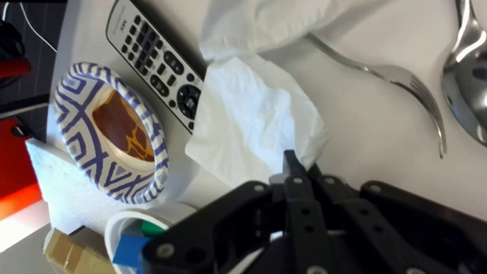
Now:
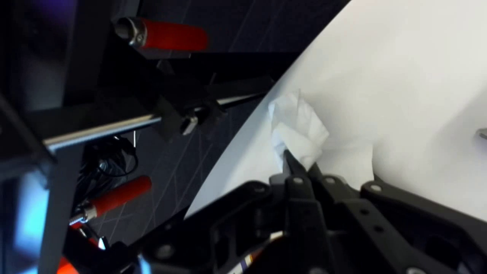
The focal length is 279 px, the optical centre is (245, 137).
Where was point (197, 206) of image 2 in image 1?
[57, 79]
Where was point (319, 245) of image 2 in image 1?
on the gripper
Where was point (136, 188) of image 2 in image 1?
[12, 68]
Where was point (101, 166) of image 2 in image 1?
out of view
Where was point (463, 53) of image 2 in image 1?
out of view
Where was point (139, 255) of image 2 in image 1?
on the gripper
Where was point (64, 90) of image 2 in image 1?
out of view
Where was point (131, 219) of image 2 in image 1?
hidden
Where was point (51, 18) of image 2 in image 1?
out of view
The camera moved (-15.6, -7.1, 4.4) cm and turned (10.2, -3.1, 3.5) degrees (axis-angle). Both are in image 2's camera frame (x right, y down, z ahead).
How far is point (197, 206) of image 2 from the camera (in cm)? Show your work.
Match in image 1: (57, 79)
Lens distortion: small
Without the rotation = (57, 79) rotated by (-10.2, 3.1, -3.5) degrees = (80, 141)
Disparity in x = 80 - 197 = -117 px
Pixels from centre = 80 - 245 = -165 px
Depth = (focal length × move right - pixels from centre × move ahead) / disparity = (279 × (-15.6) - (-165) × 4.4) / (-117) = (-4352.4 - (-726)) / (-117) = -3626.4 / (-117) = 31.0 cm
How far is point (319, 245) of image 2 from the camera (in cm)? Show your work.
Match in image 1: it moves with the camera, so can't triangulate
Estimated depth ≈ 7.9 cm
